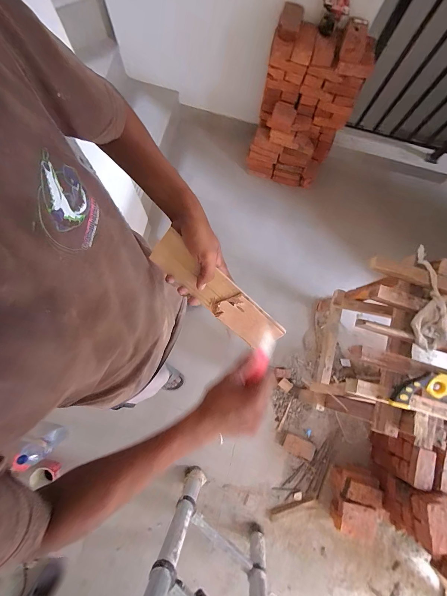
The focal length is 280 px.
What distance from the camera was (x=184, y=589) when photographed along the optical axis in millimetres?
861

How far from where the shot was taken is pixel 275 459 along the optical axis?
4.826 feet

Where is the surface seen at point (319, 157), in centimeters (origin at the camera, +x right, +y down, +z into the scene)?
(53.9, -79.2, 155.8)

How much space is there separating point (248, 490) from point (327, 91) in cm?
191.5

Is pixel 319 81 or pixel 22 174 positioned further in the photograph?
pixel 319 81

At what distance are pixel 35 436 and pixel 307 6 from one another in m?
2.092

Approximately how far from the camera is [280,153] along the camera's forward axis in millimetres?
1494

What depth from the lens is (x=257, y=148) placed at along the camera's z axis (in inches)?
59.67

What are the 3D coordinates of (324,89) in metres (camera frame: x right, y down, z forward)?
(0.440, -0.911, 1.207)

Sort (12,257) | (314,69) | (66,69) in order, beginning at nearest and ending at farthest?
(12,257), (66,69), (314,69)

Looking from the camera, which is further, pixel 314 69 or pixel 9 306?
pixel 314 69

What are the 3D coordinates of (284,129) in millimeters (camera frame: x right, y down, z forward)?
(300, -834, 1369)

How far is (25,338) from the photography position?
23.2 centimetres

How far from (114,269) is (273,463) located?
1499mm

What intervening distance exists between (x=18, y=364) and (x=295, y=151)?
1.570m

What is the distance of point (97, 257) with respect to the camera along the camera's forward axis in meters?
0.303

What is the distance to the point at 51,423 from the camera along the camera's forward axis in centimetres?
134.4

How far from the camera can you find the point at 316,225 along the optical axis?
166.3 centimetres

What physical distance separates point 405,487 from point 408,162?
179.2 centimetres

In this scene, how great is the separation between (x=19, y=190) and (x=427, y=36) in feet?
5.417

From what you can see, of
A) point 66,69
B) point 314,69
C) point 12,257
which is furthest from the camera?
point 314,69

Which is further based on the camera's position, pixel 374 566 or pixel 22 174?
pixel 374 566

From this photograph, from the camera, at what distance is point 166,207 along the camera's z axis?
0.399 m
